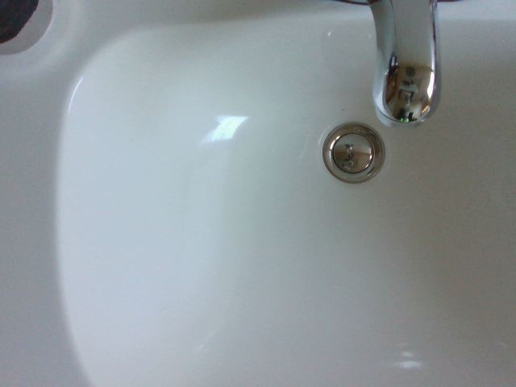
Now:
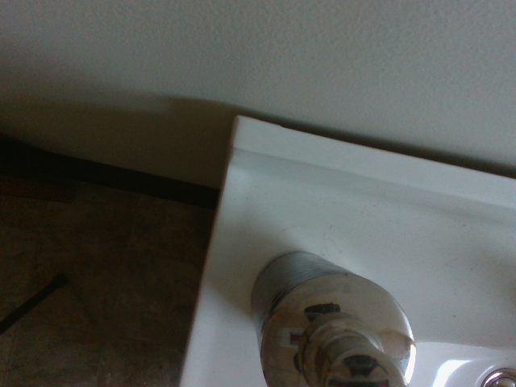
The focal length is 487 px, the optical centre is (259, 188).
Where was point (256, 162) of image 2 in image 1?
out of view
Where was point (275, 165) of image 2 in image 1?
out of view
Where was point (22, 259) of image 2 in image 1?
out of view
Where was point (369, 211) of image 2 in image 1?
out of view
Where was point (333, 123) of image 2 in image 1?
out of view
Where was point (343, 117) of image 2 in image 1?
out of view
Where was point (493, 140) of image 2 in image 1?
out of view
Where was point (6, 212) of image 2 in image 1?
out of view
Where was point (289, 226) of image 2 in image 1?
out of view
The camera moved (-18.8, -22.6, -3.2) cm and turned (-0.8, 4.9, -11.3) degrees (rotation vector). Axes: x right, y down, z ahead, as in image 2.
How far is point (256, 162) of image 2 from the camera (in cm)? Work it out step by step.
Same point in image 1: out of view, so can't triangulate
Estimated depth ≈ 31.4 cm
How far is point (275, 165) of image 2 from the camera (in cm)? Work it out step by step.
Same point in image 1: out of view, so can't triangulate
Estimated depth ≈ 31.2 cm
